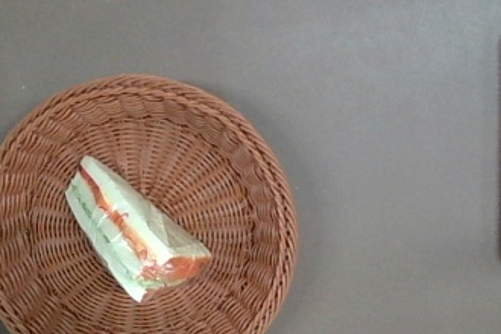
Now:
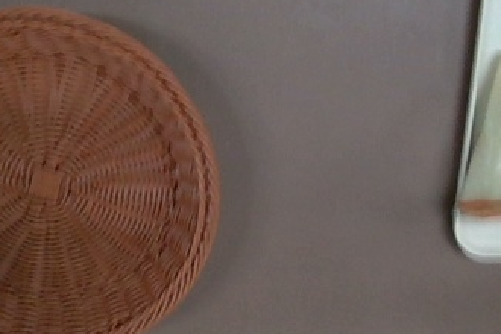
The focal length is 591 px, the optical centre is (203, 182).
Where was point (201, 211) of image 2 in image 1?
[281, 246]
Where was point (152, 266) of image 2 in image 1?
[236, 302]
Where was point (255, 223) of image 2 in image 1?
[325, 259]
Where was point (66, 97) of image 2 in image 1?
[154, 153]
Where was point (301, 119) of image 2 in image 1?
[360, 161]
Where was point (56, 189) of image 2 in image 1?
hidden
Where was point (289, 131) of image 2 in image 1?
[350, 172]
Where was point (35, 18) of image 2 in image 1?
[133, 85]
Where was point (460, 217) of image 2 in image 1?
out of view
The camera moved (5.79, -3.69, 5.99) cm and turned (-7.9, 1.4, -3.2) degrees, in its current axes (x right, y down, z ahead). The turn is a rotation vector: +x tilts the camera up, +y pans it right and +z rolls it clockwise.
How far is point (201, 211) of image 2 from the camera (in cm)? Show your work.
In image 1: (281, 246)
Lens distortion: small
With the camera's turn undone = (281, 246) rotated by (7.9, -1.4, 3.2) degrees = (265, 168)
Shift in x = 265 − 201 = 64 px
Pixels from centre = 265 − 203 = 62 px
Depth = (focal length × move right − pixels from centre × move ahead) / shift = (591 × 5.79 − 62 × 5.99) / 64 = (3421.89 − 371.38) / 64 = 3050.51 / 64 = 47.7 cm
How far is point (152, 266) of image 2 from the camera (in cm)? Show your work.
In image 1: (236, 302)
Lens distortion: small
With the camera's turn undone = (236, 302) rotated by (7.9, -1.4, 3.2) degrees = (217, 220)
Shift in x = 217 − 152 = 65 px
Pixels from centre = 217 − 203 = 14 px
Depth = (focal length × move right − pixels from centre × move ahead) / shift = (591 × 5.79 − 14 × 5.99) / 65 = (3421.89 − 83.86) / 65 = 3338.03 / 65 = 51.4 cm
